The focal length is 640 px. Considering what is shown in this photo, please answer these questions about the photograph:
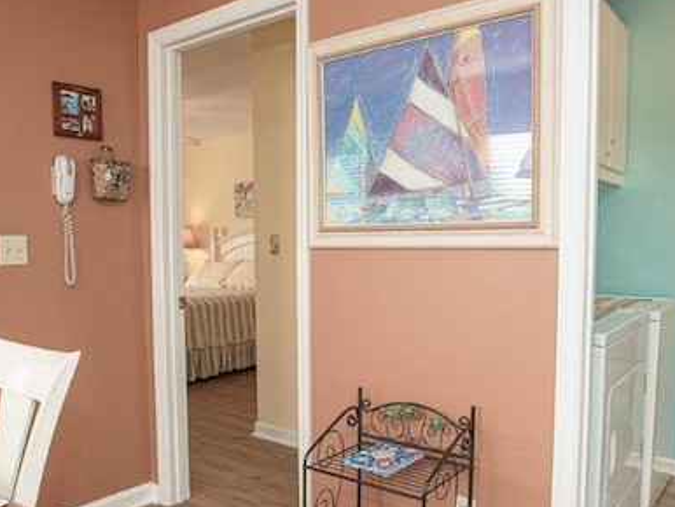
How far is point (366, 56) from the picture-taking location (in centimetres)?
211

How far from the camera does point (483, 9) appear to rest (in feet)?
6.13

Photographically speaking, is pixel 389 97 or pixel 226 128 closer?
pixel 389 97

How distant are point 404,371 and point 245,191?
5.51m

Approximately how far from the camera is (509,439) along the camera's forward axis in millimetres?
1818

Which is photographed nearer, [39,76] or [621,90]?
[39,76]

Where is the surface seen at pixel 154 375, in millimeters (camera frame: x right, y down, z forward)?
(-823, 549, 2842)

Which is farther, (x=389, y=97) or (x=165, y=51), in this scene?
(x=165, y=51)

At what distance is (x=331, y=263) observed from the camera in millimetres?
2211

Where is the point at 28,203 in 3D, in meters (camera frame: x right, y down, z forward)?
(-1.18, -0.19, 2.48)

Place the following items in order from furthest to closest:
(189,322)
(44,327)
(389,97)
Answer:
1. (189,322)
2. (44,327)
3. (389,97)

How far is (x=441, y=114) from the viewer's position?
1.94 meters

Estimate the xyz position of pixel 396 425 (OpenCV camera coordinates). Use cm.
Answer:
(19, 56, 204)

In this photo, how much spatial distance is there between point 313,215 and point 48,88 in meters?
1.20

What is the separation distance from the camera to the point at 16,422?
127cm

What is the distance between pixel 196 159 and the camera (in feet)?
26.0

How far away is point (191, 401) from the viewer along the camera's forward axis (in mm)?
4800

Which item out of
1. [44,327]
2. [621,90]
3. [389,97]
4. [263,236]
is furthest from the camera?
[263,236]

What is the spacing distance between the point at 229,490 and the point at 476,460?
1.56 m

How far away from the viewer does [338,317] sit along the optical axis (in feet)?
7.19

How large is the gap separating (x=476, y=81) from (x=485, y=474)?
1142 mm

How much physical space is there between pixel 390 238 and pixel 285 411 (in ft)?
6.75

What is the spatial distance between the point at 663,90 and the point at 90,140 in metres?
2.70
